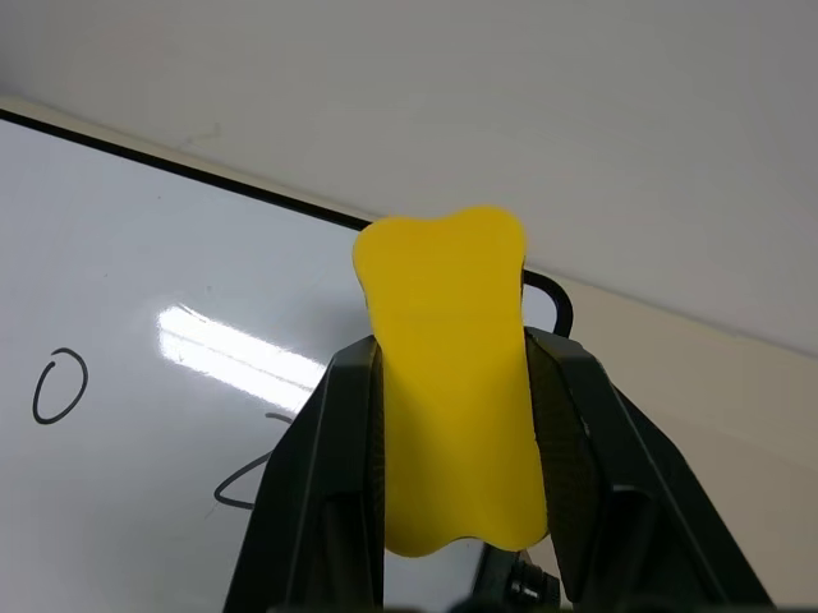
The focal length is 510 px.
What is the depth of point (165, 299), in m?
0.17
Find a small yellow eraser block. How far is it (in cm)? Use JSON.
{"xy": [449, 383], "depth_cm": 9.4}
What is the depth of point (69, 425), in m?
0.16
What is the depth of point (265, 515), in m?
0.06
